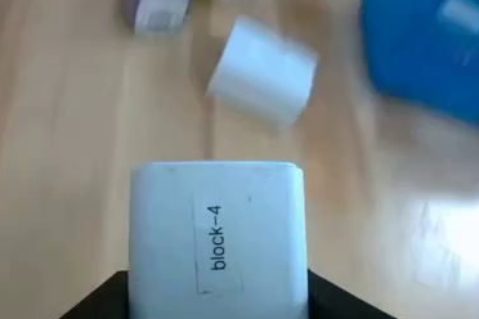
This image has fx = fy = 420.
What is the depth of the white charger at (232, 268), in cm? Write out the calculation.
Real size ≈ 3.7 cm
Opposite edges: (130, 268), (305, 268)
Size in pixels = 305 − 130 = 175 px
Distance from the camera = focal length × real size ÷ size in pixels = 420 × 3.7 ÷ 175 = 8.9 cm
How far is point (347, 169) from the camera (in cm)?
21.6
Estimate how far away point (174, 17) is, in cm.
21.5
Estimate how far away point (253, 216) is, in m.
0.089
